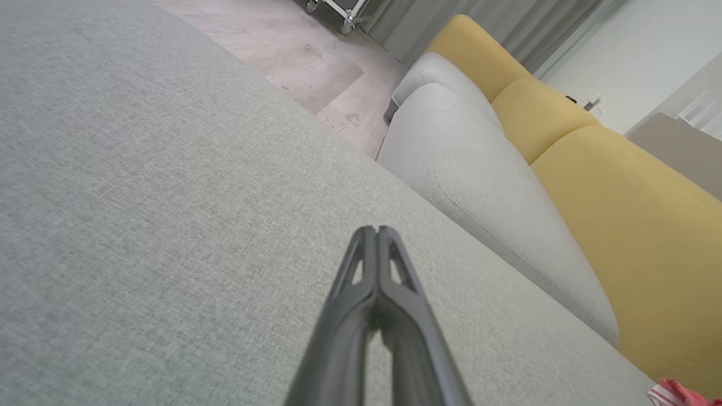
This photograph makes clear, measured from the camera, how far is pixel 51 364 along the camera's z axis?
0.375 ft

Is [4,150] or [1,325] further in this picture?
[4,150]

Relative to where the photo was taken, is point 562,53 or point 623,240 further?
point 562,53

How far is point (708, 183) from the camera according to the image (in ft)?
3.774

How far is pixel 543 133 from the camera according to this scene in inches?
64.74

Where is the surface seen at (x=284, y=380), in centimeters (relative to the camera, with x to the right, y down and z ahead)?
(-3.3, 7.7, 15.5)

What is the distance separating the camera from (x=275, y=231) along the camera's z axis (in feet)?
0.702

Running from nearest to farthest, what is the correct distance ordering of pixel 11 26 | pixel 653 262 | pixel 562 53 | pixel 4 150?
pixel 4 150
pixel 11 26
pixel 653 262
pixel 562 53

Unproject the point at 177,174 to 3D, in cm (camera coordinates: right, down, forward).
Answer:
(-10.0, -1.5, 20.1)

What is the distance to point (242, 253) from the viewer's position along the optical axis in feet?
0.618

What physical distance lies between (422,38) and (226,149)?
11.139 ft

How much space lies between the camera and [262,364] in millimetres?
154

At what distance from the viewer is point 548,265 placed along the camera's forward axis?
65.7cm

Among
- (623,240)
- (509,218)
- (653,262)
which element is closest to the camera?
(509,218)

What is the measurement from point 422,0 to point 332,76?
188.9cm

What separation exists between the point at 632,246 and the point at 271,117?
96.2 cm

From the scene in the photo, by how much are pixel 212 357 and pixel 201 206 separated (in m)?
0.082

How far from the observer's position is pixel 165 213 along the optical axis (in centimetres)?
17.8

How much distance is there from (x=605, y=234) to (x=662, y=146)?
0.796m

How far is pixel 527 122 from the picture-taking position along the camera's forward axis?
185.3 cm

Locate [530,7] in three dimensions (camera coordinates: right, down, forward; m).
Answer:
(1.438, -1.668, 3.021)

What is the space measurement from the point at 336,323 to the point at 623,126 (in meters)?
2.115

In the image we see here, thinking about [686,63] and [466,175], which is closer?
[466,175]
